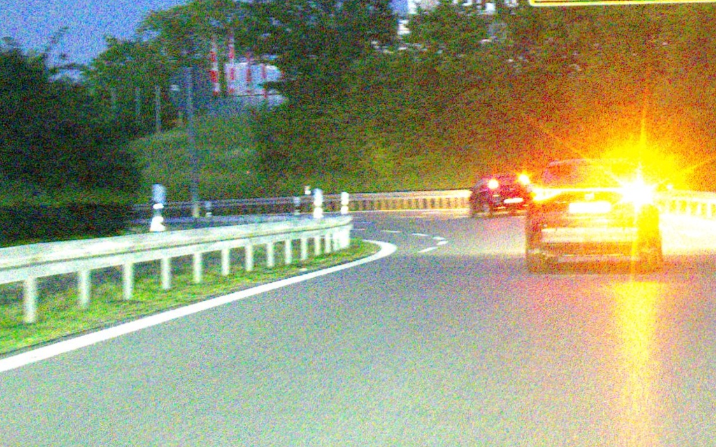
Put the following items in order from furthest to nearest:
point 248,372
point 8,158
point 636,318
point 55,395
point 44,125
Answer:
1. point 44,125
2. point 8,158
3. point 636,318
4. point 248,372
5. point 55,395

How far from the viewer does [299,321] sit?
20535 millimetres

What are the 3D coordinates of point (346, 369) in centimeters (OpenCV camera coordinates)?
(-8, 104, 1556)

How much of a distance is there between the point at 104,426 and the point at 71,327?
23.7 feet

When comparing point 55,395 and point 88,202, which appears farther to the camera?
point 88,202

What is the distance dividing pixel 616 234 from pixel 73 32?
49.4 feet

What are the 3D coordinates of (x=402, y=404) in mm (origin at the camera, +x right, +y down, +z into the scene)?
(269, 1094, 13292)

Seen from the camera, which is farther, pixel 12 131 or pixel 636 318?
pixel 12 131

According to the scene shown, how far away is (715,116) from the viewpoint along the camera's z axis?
74475 mm

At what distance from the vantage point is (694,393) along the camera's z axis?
13.9m

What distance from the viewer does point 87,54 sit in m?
40.5

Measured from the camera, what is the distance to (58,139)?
38246 mm

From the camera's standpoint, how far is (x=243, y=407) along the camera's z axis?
13.1m

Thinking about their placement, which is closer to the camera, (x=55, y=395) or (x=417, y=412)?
(x=417, y=412)

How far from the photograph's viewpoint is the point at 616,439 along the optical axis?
38.3ft

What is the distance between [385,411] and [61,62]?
28448 mm

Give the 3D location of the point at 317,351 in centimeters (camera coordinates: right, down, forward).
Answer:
(-32, 100, 1728)

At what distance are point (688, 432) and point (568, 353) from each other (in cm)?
480

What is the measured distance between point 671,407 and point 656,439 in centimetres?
153

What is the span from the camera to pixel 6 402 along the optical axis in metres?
13.6

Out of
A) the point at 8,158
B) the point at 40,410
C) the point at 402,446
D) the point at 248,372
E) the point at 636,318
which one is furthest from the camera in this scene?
the point at 8,158

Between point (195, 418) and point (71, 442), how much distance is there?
1.13 m

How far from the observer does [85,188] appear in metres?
37.9
